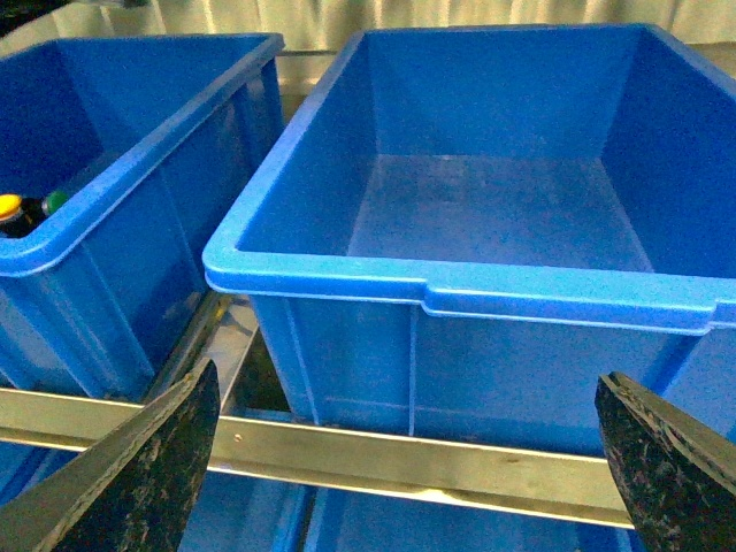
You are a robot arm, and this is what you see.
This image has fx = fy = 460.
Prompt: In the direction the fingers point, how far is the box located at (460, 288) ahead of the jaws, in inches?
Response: 3.8 in

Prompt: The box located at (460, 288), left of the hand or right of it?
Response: Right

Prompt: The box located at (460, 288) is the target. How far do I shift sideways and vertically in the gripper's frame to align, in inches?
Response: Right 1.3 in and down 1.3 in

